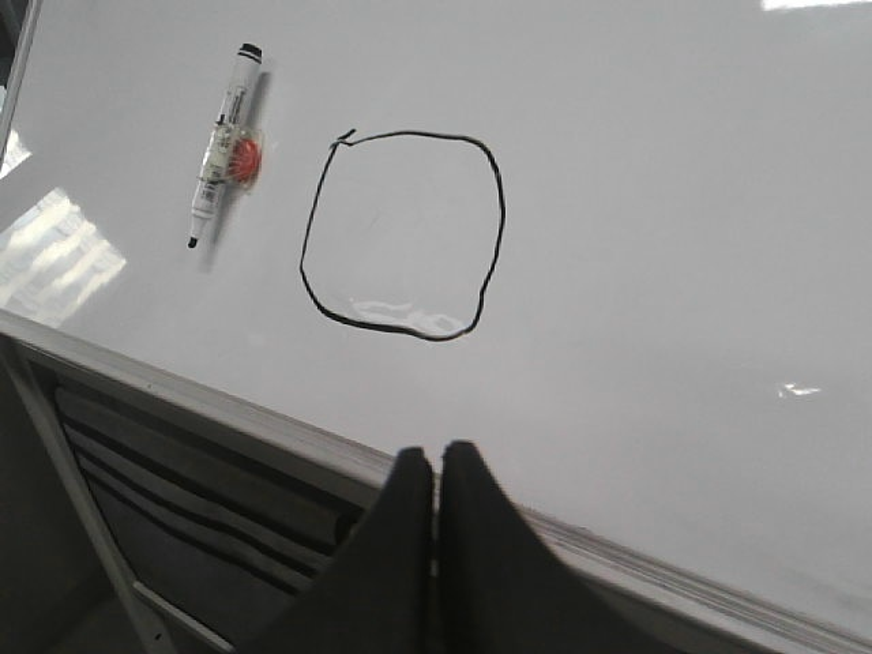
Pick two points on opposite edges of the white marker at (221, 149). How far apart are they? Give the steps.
True size ≈ 13.8 cm
Edge pixels: (194, 246), (252, 45)
Size in the image = sqrt((252 - 194)^2 + (246 - 45)^2) = 209 px
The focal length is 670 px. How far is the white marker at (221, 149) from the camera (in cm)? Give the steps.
Depth = focal length * true size / size in the image = 670 * 13.8 / 209 = 44.2 cm
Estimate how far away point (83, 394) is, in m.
0.66
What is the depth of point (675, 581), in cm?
29.0
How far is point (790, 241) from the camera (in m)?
0.28
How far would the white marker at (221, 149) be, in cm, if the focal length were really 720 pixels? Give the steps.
Depth = focal length * true size / size in the image = 720 * 13.8 / 209 = 47.5 cm
